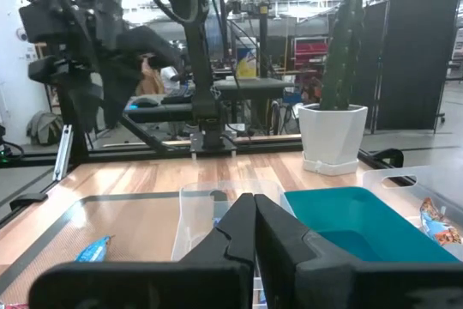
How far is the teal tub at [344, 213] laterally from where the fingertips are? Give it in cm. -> Probably 16.3 cm to the right.
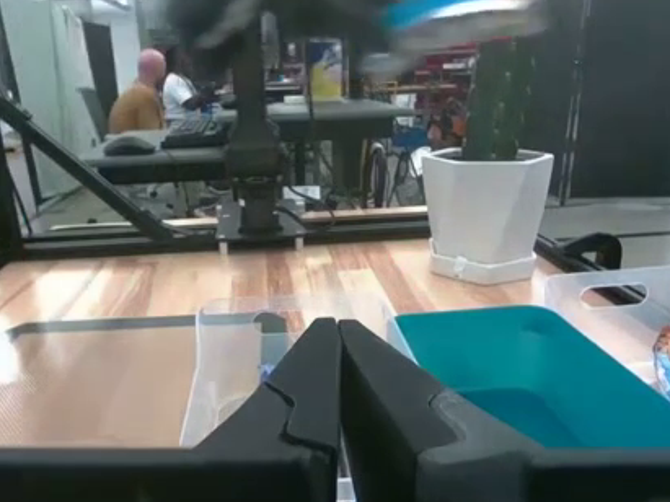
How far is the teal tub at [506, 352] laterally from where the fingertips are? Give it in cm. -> Probably 16.0 cm to the right.
